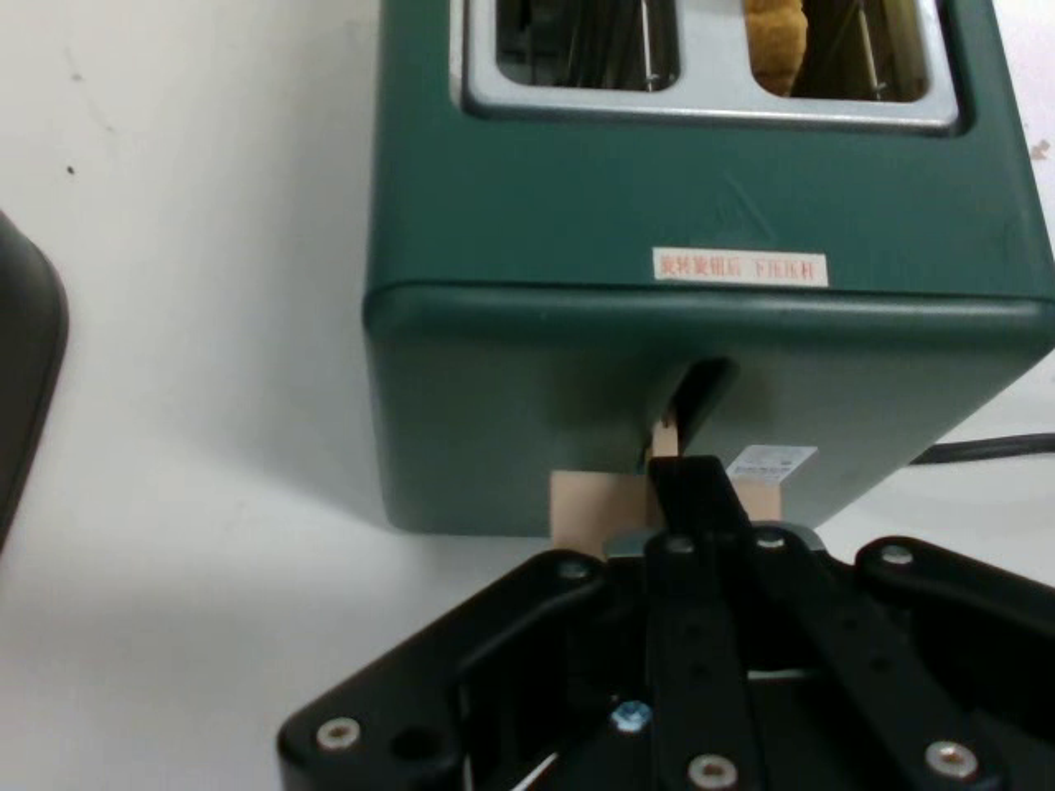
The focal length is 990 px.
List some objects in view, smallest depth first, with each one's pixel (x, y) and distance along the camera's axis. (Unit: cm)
black plastic object: [731, 653]; 11.4 cm
green toaster: [594, 223]; 16.9 cm
bread slice: [777, 30]; 19.7 cm
black plastic object: [33, 320]; 29.5 cm

